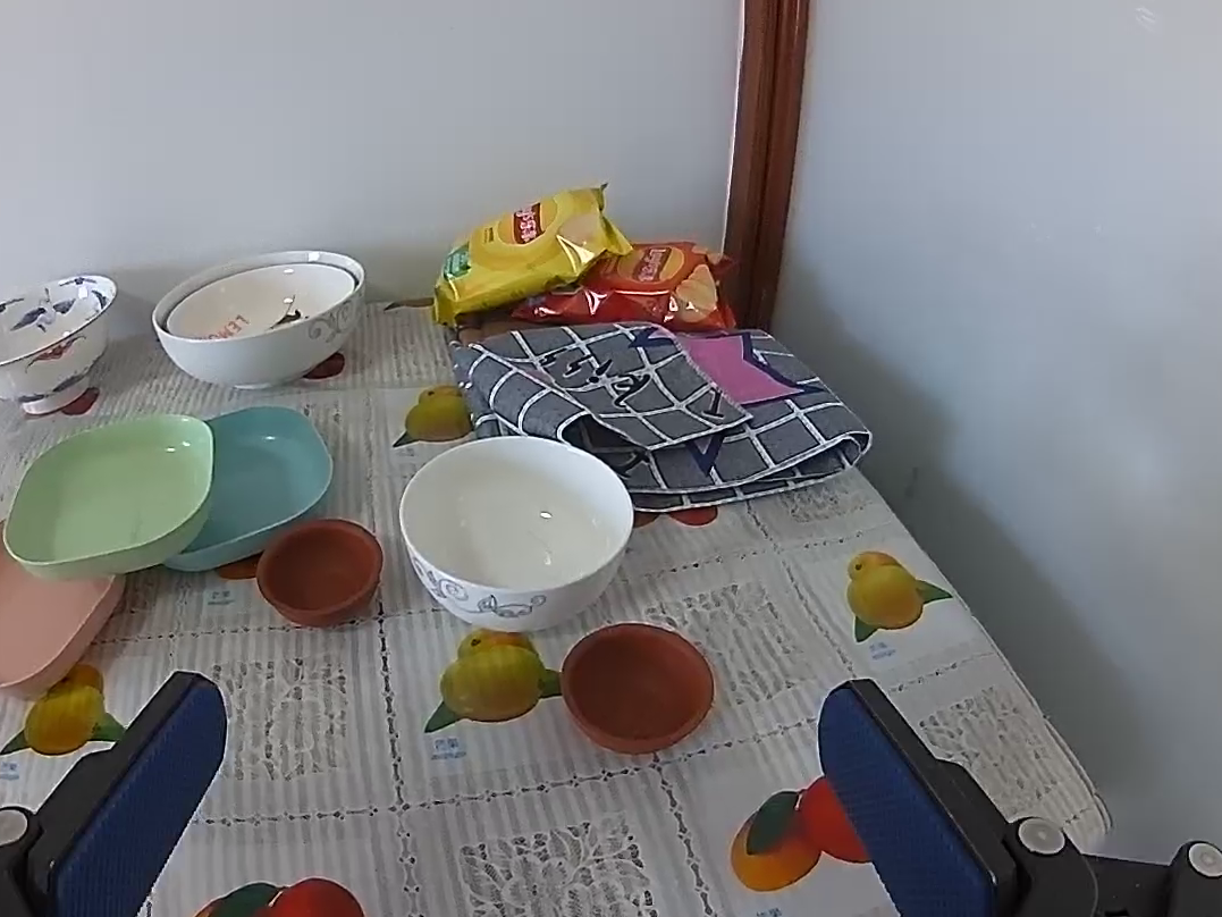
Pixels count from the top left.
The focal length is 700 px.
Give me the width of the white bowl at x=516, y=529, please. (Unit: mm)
About 121 millimeters
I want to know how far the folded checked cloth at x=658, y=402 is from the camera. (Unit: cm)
About 50.3 centimeters
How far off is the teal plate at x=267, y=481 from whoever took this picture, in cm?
About 46.8 centimeters
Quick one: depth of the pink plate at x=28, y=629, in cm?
About 34.8 centimeters
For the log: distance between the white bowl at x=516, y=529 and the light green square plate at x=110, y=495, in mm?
About 270 millimeters
